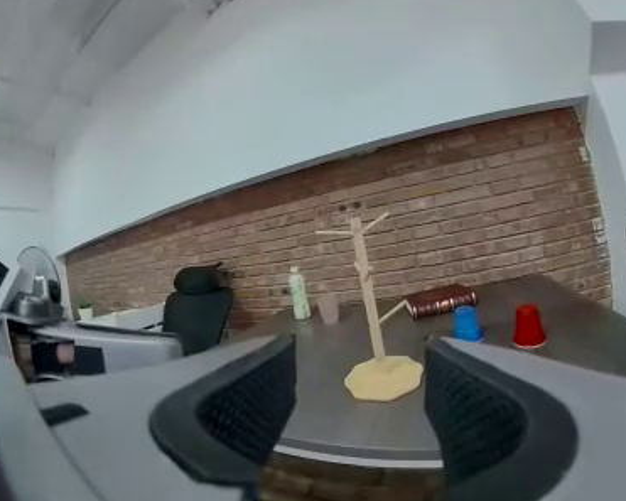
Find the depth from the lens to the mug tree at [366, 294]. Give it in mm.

499 millimeters

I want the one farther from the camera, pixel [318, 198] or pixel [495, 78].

Pixel [318, 198]

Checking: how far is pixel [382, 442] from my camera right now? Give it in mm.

328 millimeters

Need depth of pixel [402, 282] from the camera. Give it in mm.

1070 millimeters

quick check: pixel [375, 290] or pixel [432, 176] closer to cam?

Pixel [432, 176]

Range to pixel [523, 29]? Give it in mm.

566 millimeters

